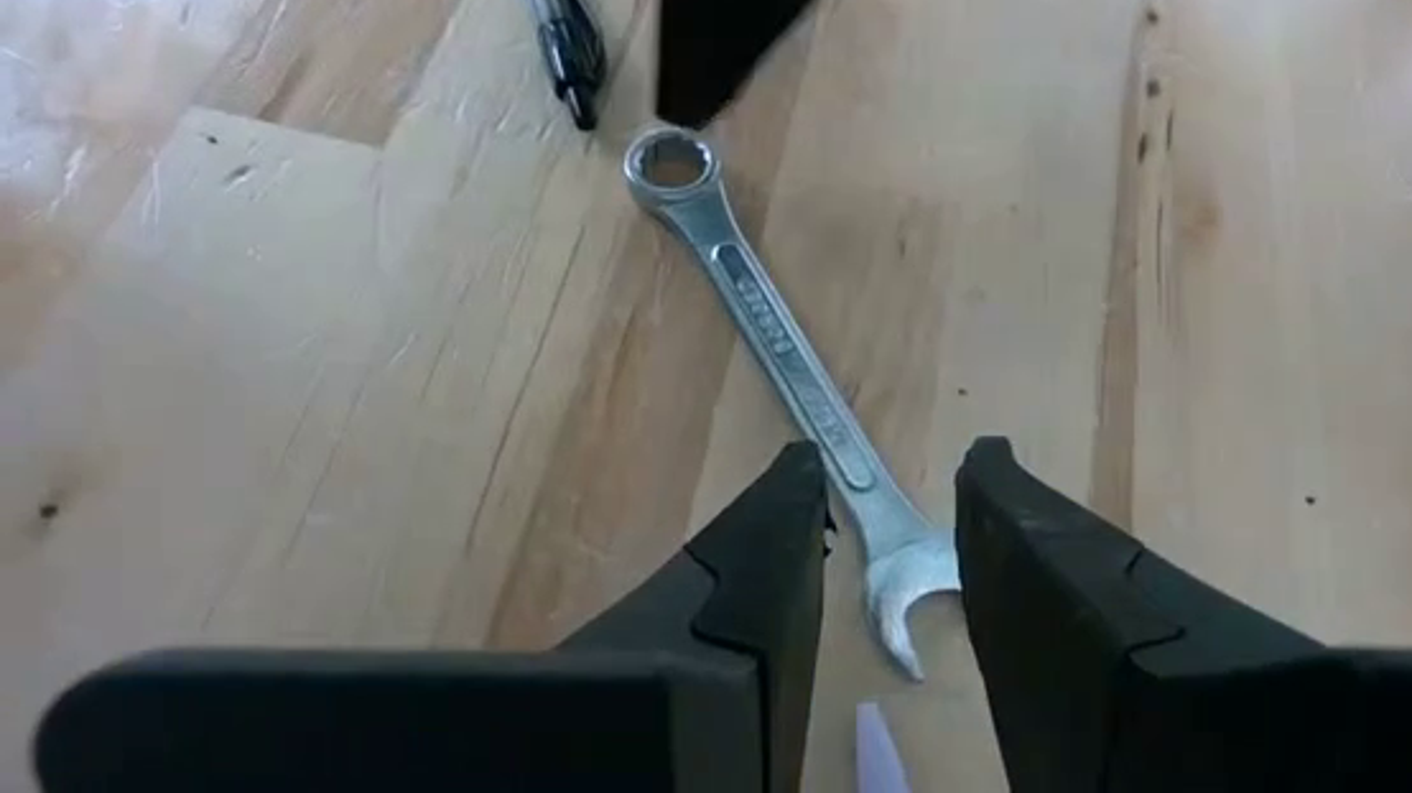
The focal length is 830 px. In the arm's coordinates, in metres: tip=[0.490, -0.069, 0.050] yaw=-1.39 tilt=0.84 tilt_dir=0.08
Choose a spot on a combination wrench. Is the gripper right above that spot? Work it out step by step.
Combination wrench: pixel (778, 355)
Spot straight below the gripper: (844, 573)
Gap right in the image ≈ -0.013 m
Gap up in the image ≈ 0.043 m
Image right, in the arm's axes = (cos(yaw), sin(yaw)) = (cos(-1.39), sin(-1.39)) = (0.180, -0.984)
Image up, in the arm's axes = (-sin(yaw), cos(yaw)) = (0.984, 0.180)
Move = gap right · image right + gap up · image up = -0.013 · (0.180, -0.984) + 0.043 · (0.984, 0.180) = (0.040, 0.021) m
Goal = tip + move = (0.490, -0.069) + (0.040, 0.021) = (0.530, -0.048) m
Distance to move = √(0.040² + 0.021²) = 0.045 m
Lined up (within 0.02 m)? 0.045 ≥ 0.02, so no
